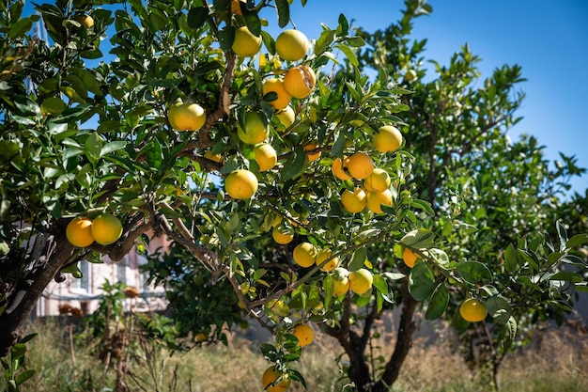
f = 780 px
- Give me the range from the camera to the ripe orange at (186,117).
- 1.73 meters
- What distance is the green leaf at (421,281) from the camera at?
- 1.94 meters
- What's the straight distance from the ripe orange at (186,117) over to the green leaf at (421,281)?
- 0.71 meters
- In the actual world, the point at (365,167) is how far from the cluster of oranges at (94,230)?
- 0.67 meters
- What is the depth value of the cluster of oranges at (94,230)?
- 1.80 meters
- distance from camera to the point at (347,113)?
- 1.93 meters
